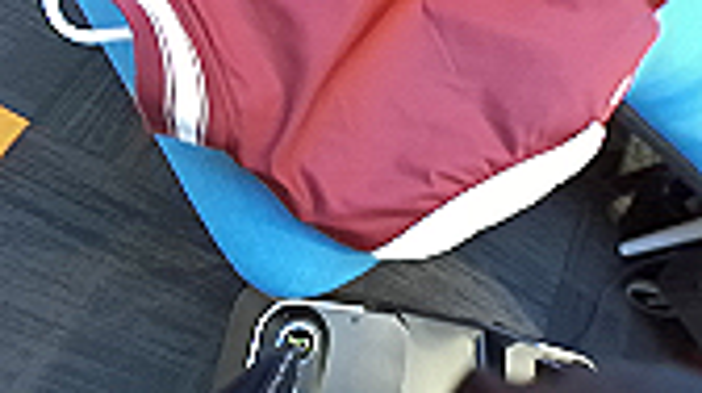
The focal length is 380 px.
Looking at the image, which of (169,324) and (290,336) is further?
(169,324)

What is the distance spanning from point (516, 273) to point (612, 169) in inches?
23.56

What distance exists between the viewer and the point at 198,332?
0.714m

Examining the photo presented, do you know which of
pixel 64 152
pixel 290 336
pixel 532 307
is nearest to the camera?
pixel 290 336

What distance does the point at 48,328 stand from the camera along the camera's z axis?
0.624 meters

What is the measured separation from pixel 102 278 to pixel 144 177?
0.198 meters

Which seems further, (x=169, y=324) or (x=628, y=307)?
(x=628, y=307)

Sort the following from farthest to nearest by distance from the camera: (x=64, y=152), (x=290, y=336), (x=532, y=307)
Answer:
1. (x=532, y=307)
2. (x=64, y=152)
3. (x=290, y=336)

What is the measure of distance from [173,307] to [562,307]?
3.323ft

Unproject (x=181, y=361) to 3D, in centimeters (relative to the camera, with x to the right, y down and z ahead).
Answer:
(-30.6, 28.8, 69.4)

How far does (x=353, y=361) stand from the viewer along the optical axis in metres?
0.531

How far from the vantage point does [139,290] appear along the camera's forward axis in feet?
2.255

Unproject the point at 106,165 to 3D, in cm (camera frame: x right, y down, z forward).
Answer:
(-45.4, -7.9, 70.6)

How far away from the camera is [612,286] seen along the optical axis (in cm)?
116.1

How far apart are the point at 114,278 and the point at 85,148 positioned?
0.822 feet

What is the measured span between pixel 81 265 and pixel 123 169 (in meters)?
0.189

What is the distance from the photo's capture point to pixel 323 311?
0.533 meters

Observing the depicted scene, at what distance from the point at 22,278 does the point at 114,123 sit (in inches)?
12.33

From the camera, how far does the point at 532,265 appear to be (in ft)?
3.474

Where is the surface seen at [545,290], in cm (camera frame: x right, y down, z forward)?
(56.3, 23.6, 105.7)

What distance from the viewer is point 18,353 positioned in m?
0.604

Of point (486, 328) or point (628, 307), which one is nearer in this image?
point (486, 328)

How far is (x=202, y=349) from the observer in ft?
2.339
